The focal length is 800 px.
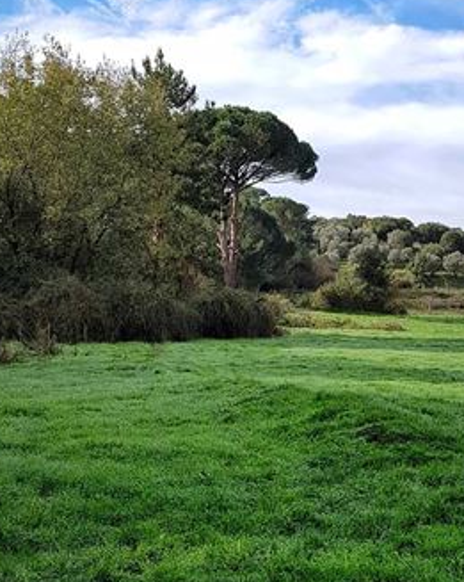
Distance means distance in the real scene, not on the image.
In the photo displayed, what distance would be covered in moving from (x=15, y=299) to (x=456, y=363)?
45.5 ft

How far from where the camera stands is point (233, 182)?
2182 inches

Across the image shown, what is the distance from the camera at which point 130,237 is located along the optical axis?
110ft

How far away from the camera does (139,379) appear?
15398 mm

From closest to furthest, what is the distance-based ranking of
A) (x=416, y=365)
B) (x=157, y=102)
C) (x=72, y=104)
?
(x=416, y=365)
(x=72, y=104)
(x=157, y=102)

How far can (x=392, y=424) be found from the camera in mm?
9652

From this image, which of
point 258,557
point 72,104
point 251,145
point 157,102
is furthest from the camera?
point 251,145

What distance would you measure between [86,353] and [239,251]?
36690 millimetres

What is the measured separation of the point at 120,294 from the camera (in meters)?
26.8

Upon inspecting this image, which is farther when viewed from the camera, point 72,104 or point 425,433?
point 72,104

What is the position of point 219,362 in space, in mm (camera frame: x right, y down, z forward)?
(-277, 1666, 19219)

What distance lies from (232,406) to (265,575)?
647 centimetres

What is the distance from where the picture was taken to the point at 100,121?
32473 millimetres

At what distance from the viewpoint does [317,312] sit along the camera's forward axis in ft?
154

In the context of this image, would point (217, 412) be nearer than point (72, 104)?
Yes

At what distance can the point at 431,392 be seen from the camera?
13.5 metres

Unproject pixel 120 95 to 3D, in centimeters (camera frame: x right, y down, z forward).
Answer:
(-499, -875, 3551)

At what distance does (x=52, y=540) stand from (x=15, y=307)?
19.0m

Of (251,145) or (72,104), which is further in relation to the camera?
(251,145)

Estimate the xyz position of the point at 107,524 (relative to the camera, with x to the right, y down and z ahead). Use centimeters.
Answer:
(-102, 191, 686)

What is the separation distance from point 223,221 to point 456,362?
3622cm

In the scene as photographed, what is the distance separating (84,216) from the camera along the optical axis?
101ft

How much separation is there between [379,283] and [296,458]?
42641 millimetres
